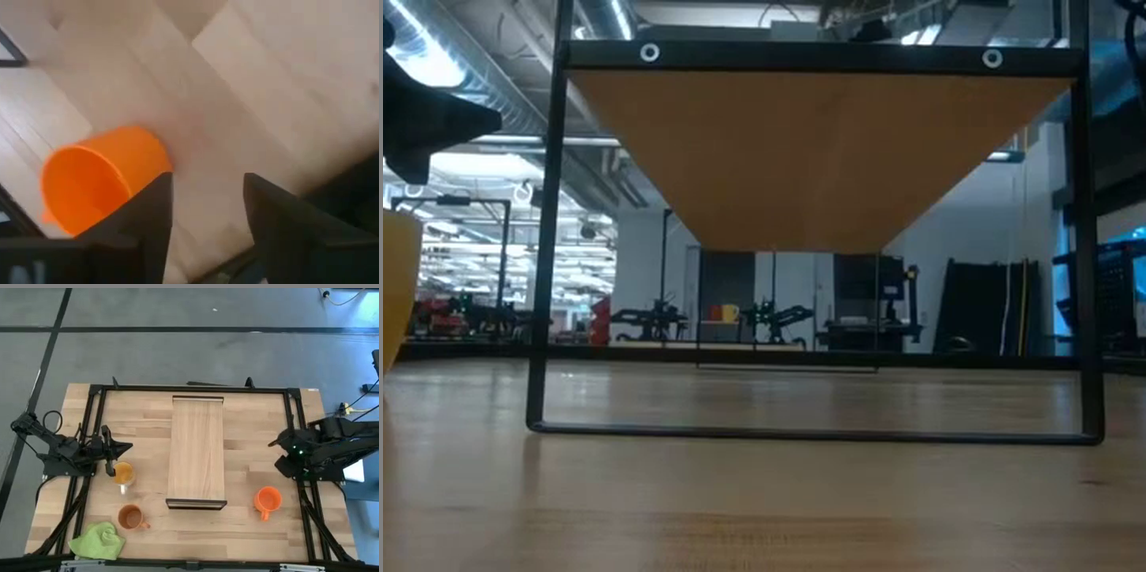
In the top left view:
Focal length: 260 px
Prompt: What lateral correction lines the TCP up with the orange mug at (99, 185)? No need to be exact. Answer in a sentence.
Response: The sideways correction needed to align the end effector with the orange mug at (99, 185) is 0.11 m to the left.

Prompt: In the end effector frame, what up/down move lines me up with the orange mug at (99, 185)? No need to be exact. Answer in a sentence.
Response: The up/down offset of the orange mug at (99, 185) from the tool axis, in the gripper frame, is 0.08 m down.

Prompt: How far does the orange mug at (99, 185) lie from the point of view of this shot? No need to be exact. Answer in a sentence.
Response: The camera is separated from the orange mug at (99, 185) by 0.27 m.

